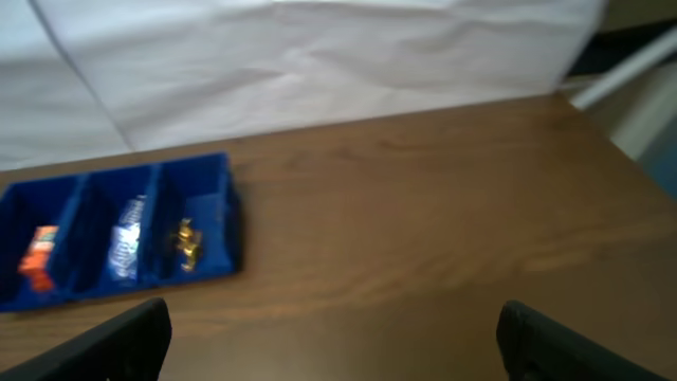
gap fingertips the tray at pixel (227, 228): 363 mm
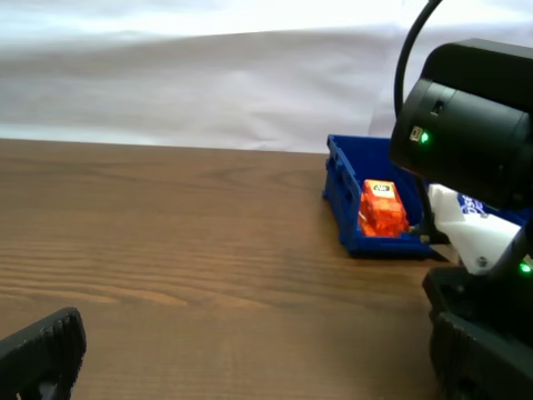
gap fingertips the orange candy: 332 mm
